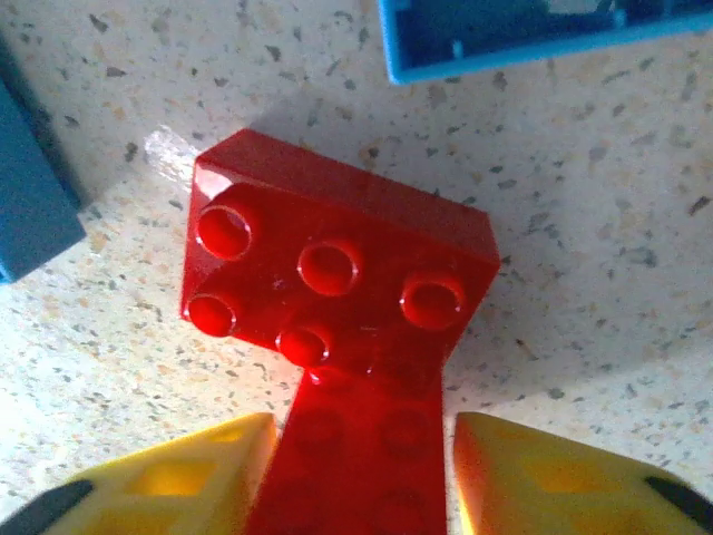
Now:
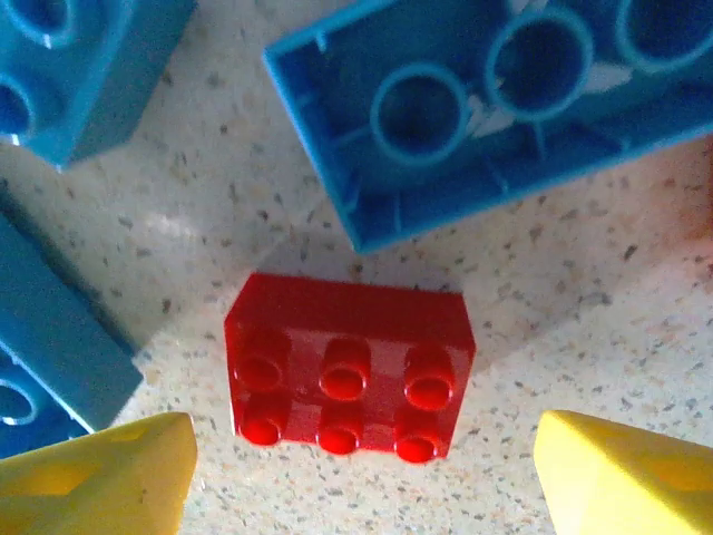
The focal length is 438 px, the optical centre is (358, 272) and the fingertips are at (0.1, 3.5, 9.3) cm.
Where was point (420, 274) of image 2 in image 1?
[445, 178]
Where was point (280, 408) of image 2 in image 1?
[241, 293]
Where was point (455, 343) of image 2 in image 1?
[476, 253]
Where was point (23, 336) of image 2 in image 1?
out of view
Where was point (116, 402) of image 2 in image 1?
[43, 251]
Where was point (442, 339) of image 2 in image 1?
[461, 245]
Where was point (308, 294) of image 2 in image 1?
[306, 166]
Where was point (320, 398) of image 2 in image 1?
[294, 289]
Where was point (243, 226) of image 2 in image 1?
[246, 63]
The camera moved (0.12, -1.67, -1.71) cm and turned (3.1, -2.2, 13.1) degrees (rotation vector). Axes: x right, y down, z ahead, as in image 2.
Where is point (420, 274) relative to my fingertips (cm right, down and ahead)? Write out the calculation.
Same point in image 1: (445, 178)
Lens distortion: small
Corrected for the turn = (445, 178) rotated by (-3.1, 2.2, -13.1) degrees = (441, 183)
Shift in y = 183 - 274 = -91 px
Pixels from centre = 183 - 272 = -89 px
Depth = (focal length * move down - pixels from centre * move ahead) / shift = (438 * (-1.67) - (-89) * (-1.71)) / (-91) = (-731.46 - 152.19) / (-91) = -883.65 / (-91) = 9.7 cm
Right of the camera = (x - centre x) * depth / focal length = (420 - 358) * 9.7 / 438 = 1.4 cm
Down from the camera = (y - centre y) * depth / focal length = (274 - 272) * 9.7 / 438 = 0.0 cm
From the fingertips = (right, down, depth) - fingertips = (1.4, 0.0, 9.7) - (0.1, 3.5, 9.3) = (1.3, -3.5, 0.4) cm
Would closing now pinch that exact spot? no
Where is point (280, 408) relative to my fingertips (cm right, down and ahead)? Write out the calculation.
Same point in image 1: (241, 293)
Lens distortion: small
Corrected for the turn = (241, 293) rotated by (-3.1, 2.2, -13.1) degrees = (269, 340)
Shift in y = 340 - 408 = -68 px
Pixels from centre = 340 - 272 = 68 px
Depth = (focal length * move down - pixels from centre * move ahead) / shift = (438 * (-1.67) - 68 * (-1.71)) / (-68) = (-731.46 - (-116.28)) / (-68) = -615.18 / (-68) = 9.0 cm
Right of the camera = (x - centre x) * depth / focal length = (280 - 358) * 9.0 / 438 = -1.6 cm
Down from the camera = (y - centre y) * depth / focal length = (408 - 272) * 9.0 / 438 = 2.8 cm
From the fingertips = (right, down, depth) - fingertips = (-1.6, 2.8, 9.0) - (0.1, 3.5, 9.3) = (-1.7, -0.7, -0.3) cm
Would closing now pinch that exact spot? yes
